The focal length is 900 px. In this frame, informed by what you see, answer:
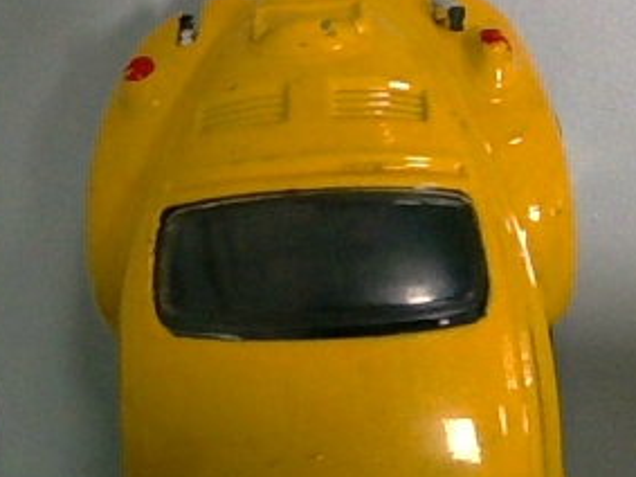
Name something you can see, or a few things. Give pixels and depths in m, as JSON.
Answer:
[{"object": "yellow beetle toy", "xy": [335, 408], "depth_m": 0.071}]

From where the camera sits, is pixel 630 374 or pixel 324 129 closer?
pixel 324 129

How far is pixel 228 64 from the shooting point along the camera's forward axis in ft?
0.261

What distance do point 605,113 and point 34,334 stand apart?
7.2 centimetres

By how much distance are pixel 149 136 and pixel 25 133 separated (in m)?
0.027

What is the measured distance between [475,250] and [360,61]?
0.019 meters

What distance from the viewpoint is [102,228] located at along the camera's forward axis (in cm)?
8.5

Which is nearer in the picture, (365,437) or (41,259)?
(365,437)

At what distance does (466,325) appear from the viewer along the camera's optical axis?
0.238 feet

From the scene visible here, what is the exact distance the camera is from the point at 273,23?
80 millimetres

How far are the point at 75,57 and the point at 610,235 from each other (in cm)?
6.4

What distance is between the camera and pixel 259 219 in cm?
7.3

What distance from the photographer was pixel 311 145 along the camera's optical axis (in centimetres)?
7.5

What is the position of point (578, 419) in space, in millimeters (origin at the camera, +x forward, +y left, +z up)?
(107, -30, -21)

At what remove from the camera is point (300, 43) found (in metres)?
0.078

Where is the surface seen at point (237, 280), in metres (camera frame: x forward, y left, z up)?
(0.073, 0.007, -0.003)

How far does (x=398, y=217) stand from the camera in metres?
0.073
